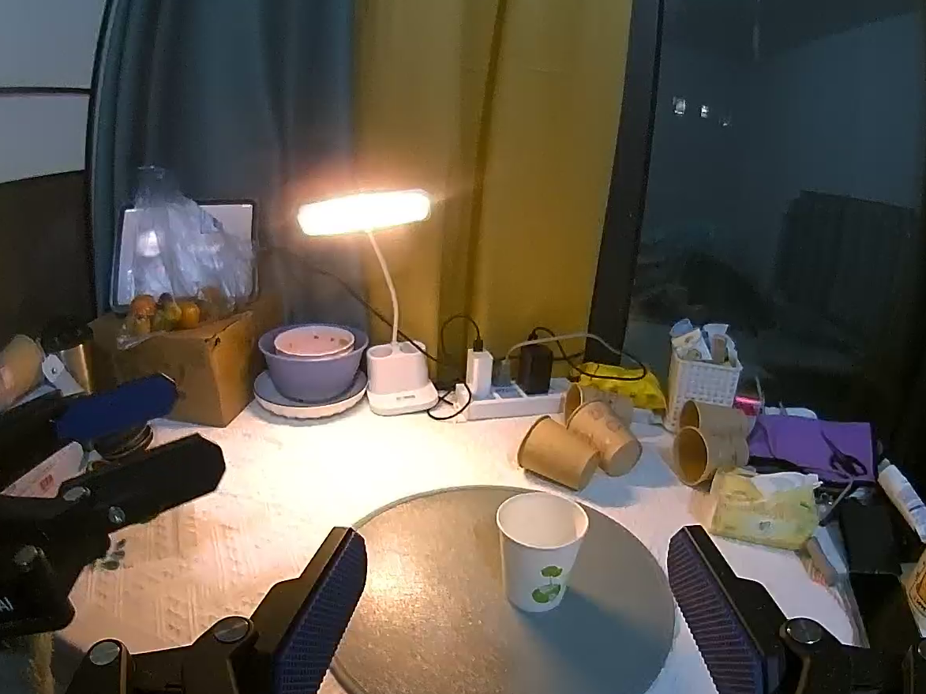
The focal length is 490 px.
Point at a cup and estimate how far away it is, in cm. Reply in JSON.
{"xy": [541, 552], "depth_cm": 34.3}
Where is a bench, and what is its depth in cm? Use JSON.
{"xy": [206, 579], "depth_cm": 35.3}
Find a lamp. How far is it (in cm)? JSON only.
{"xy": [364, 211], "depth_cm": 50.5}
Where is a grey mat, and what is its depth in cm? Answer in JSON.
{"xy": [428, 627], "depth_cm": 35.8}
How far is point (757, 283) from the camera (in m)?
0.84
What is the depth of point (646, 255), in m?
0.78
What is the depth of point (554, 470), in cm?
54.9
